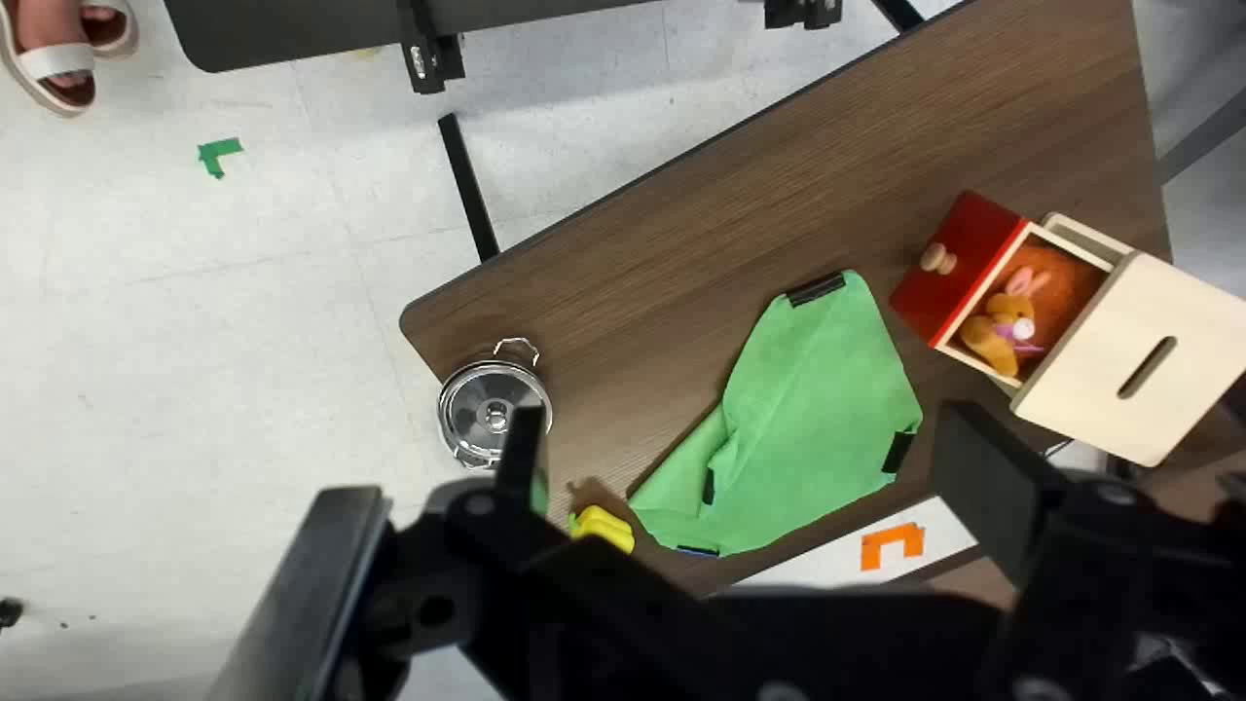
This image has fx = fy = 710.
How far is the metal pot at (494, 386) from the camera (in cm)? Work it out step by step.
Actual span ~ 10.5 cm
Edges: (444, 438), (539, 377)
Apparent span = sqrt((539 - 444)**2 + (438 - 377)**2) = 113 px
Depth = focal length * actual span / apparent span = 710 * 10.5 / 113 = 66.0 cm
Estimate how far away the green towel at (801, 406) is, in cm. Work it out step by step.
Actual span ~ 29.0 cm
Edges: (641, 485), (899, 358)
Apparent span = sqrt((899 - 641)**2 + (485 - 358)**2) = 288 px
Depth = focal length * actual span / apparent span = 710 * 29.0 / 288 = 71.5 cm
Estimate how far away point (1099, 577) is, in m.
0.087
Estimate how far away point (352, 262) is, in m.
1.407
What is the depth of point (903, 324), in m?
0.689
